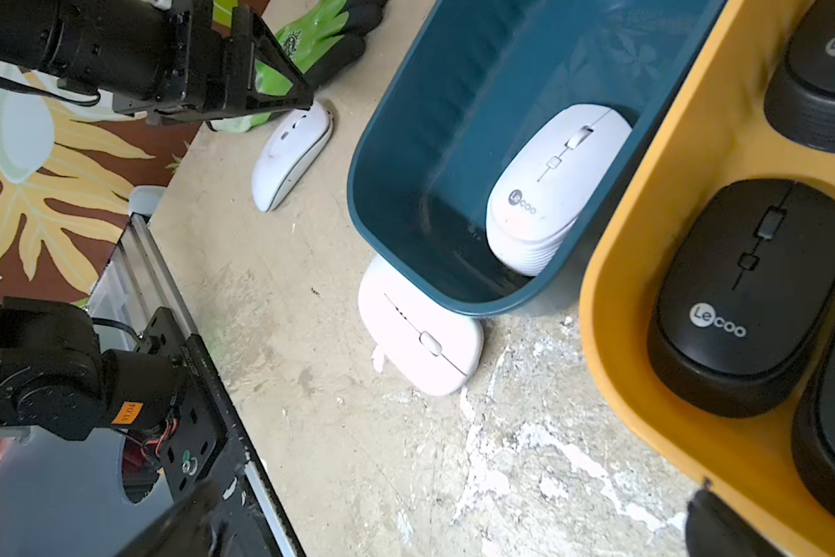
In standard image pixel coordinates, would the check x(the matte white mouse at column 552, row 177) > x(the green glove) pass? yes
From this camera angle, which side of the matte white mouse should you search to find the green glove: right or left? left
Would the matte white mouse need a longer hook than the green glove to pull it in to the camera? no
If the image were displayed upside down on a monitor, which of the green glove or the matte white mouse would a viewer see further down the screen? the green glove
Suppose the photo is turned upside down. Does the matte white mouse end up nearer the top than the green glove? yes
If a robot cleared objects in order of distance from the camera, farthest first, would the green glove be cleared before the matte white mouse? yes
